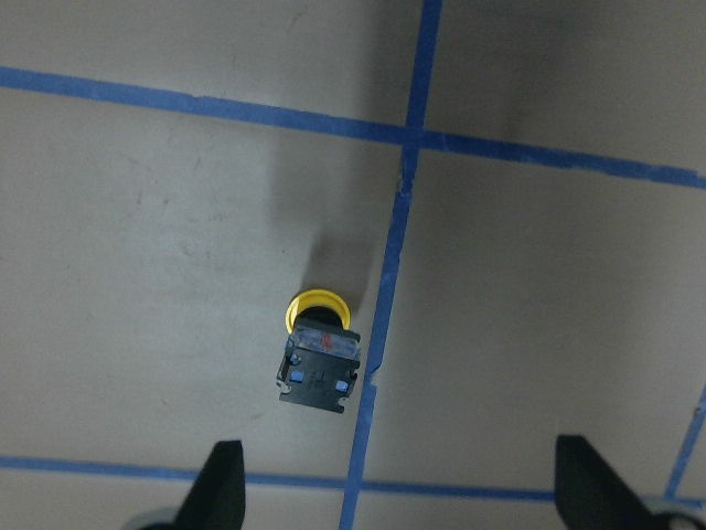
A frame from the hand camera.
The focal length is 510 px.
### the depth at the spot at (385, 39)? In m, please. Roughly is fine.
It's 0.27 m away.

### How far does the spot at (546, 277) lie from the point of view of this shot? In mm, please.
Around 322 mm.

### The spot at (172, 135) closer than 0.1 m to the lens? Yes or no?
no

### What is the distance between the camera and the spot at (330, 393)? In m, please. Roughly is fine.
The spot at (330, 393) sits about 0.25 m away.

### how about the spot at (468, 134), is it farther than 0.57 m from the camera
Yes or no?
no

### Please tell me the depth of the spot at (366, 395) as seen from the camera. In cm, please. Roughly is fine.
It's 34 cm away.

